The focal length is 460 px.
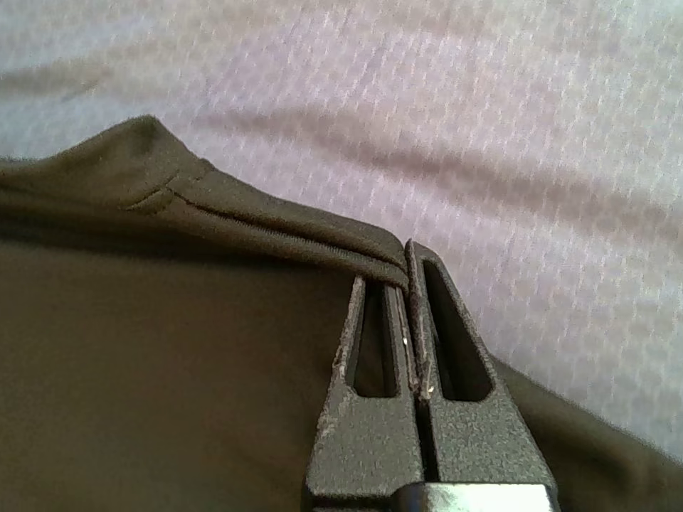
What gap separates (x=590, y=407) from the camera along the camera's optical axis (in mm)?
140

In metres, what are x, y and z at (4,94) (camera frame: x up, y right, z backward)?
(0.072, -0.149, -0.209)

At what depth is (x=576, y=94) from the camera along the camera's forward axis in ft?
0.553

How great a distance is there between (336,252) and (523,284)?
6.8 centimetres

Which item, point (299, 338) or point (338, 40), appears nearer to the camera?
point (299, 338)

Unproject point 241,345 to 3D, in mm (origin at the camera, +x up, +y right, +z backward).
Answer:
(-29, -31, -147)

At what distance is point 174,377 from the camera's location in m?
0.146

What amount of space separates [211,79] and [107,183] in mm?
72

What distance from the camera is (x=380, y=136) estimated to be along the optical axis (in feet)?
0.579

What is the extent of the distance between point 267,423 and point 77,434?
0.060 m

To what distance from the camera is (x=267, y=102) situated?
0.619 ft

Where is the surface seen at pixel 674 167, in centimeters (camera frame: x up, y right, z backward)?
(3.1, 11.7, -15.5)

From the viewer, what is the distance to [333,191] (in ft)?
0.568

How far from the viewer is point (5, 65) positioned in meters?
0.213

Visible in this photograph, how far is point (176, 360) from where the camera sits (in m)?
0.148

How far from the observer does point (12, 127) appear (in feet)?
0.666

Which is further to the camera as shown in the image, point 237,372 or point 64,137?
point 64,137

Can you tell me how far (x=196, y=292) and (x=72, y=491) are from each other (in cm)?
6.8

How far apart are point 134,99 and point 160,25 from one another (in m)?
0.038

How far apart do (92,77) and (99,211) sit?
0.089m

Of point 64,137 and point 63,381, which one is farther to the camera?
point 64,137
